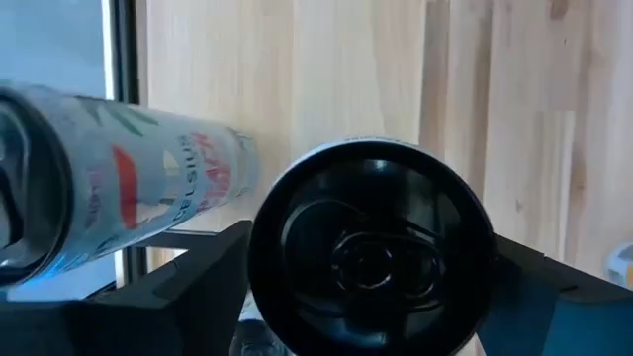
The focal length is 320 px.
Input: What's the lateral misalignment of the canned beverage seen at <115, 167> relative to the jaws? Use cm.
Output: Centering the tool tip on the canned beverage seen at <115, 167> calls for a sideways translation of 6.8 centimetres to the left.
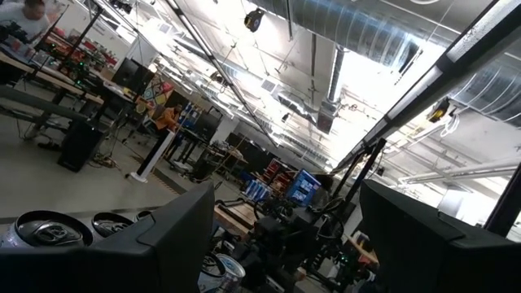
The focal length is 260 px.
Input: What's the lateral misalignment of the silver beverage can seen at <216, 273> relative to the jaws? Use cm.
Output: Centering the tool tip on the silver beverage can seen at <216, 273> calls for a sideways translation of 6.8 centimetres to the left.
